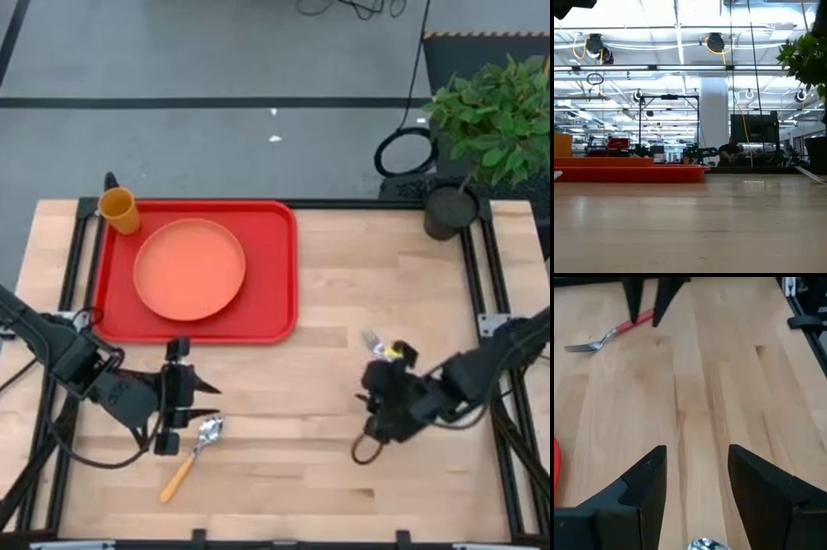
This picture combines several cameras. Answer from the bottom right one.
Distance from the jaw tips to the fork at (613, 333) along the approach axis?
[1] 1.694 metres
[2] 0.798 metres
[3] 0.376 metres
[3]
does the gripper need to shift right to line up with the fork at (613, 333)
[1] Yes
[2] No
[2]
